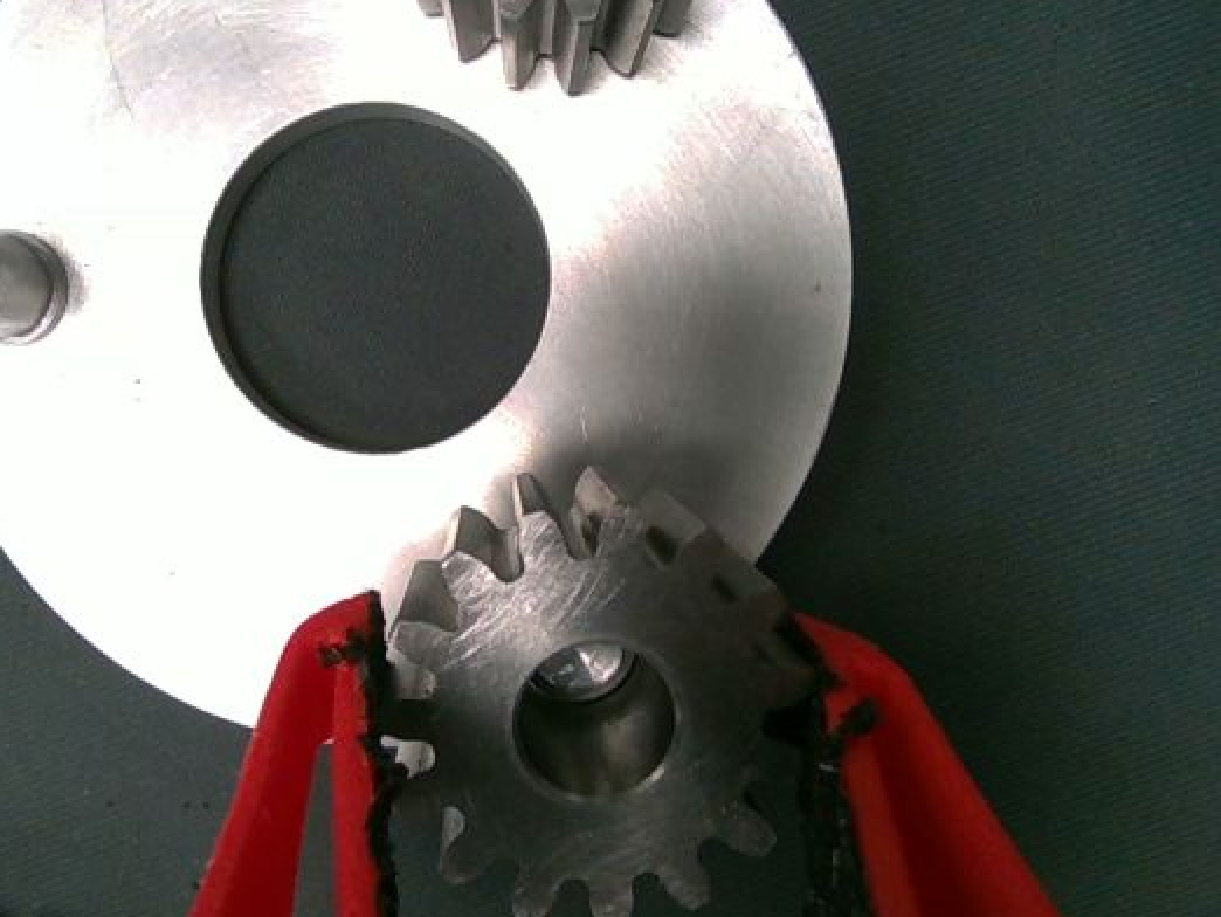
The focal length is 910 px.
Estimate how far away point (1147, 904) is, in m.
0.136
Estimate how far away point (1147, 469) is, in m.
0.135
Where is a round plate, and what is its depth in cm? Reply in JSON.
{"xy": [225, 3], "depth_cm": 12.8}
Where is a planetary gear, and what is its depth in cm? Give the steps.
Pixel: (646, 693)
Endpoints: (396, 654), (756, 744)
Span in pixels = √((756 − 396)² + (744 − 654)²) = 371 px
Actual span ≈ 3.4 cm
Distance from the camera = focal length × actual span ÷ span in pixels = 910 × 3.4 ÷ 371 = 8.3 cm
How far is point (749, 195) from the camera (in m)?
0.128
